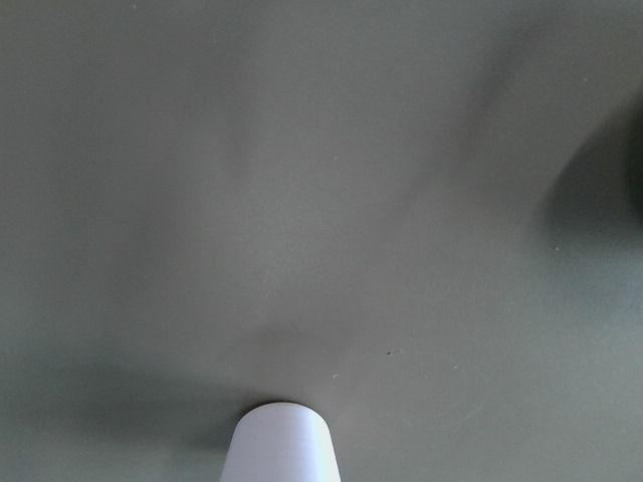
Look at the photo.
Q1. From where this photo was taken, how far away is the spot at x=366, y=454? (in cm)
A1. Around 30.5 centimetres.

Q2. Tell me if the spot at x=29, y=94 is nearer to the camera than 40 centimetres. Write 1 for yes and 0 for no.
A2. 1

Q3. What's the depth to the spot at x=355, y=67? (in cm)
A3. It's roughly 18.1 centimetres from the lens.

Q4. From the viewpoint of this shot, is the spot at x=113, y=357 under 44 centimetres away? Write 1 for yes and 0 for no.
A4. 1

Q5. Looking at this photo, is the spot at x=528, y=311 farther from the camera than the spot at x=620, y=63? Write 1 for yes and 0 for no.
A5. 1

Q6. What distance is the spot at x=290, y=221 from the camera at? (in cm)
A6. That's 21.4 centimetres.

